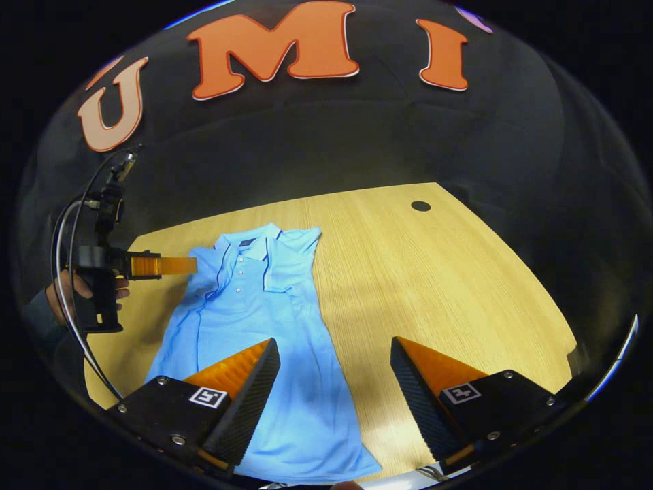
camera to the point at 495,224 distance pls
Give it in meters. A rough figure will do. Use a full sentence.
Relative to the camera, the point at 495,224 sits at a depth of 0.59 meters.
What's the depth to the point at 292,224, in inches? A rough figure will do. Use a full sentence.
From the viewpoint of this photo, the point at 292,224 is 21 inches away.
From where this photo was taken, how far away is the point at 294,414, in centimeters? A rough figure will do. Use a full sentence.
Looking through the camera, the point at 294,414 is about 19 centimeters away.
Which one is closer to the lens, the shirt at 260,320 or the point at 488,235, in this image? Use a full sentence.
Between the shirt at 260,320 and the point at 488,235, the one closer to the camera is the shirt at 260,320.
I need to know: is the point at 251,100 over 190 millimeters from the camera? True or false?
True.
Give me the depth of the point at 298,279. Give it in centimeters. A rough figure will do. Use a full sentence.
The point at 298,279 is at a depth of 36 centimeters.
